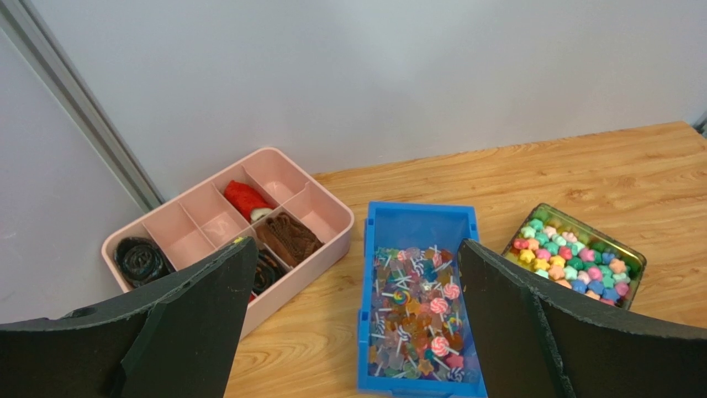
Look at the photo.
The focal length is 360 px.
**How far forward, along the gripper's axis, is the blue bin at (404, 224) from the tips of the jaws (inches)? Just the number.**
9.5

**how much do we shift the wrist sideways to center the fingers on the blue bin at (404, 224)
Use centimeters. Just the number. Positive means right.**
+6.7

